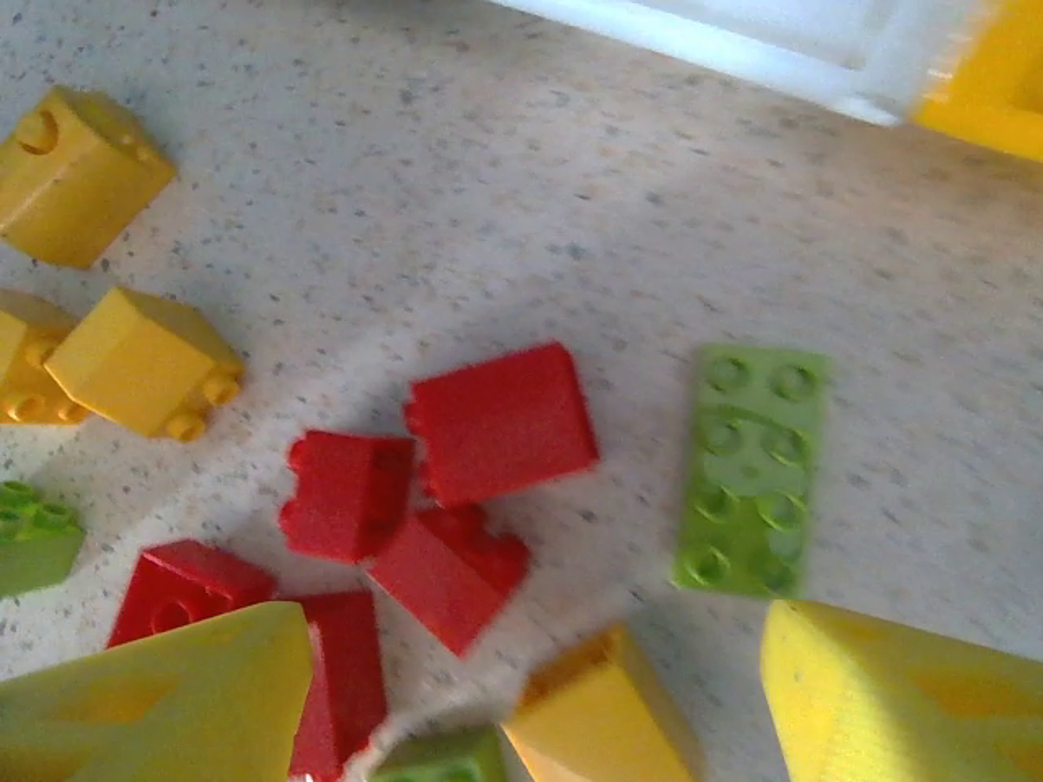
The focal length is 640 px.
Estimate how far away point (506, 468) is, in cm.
15.0
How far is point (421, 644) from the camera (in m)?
0.184
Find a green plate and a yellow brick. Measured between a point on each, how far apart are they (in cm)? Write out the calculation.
Green plate: at (750, 465), depth ≈ 16.0 cm
Yellow brick: at (603, 725), depth ≈ 14.3 cm
Difference in the image plane ≈ 6.9 cm
Depth difference = 16.0 - 14.3 = 1.7 cm
Total distance = sqrt(difference in the image plane^2 + depth difference^2) = sqrt(6.9^2 + 1.7^2) = 7.1 cm
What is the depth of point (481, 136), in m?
0.189
